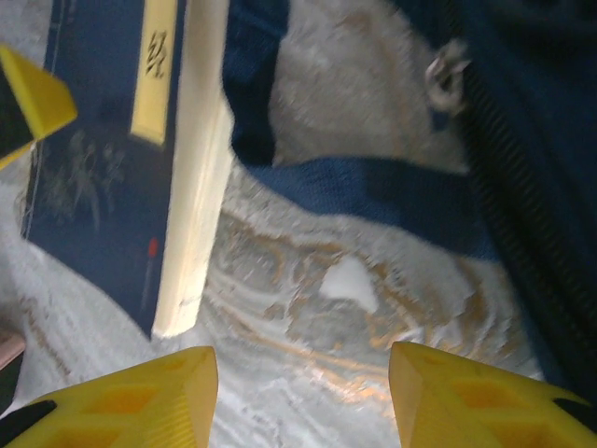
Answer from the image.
Is the blue backpack strap at x=373, y=187 less than 2.7 cm from the gripper's fingertips? Yes or no?

no

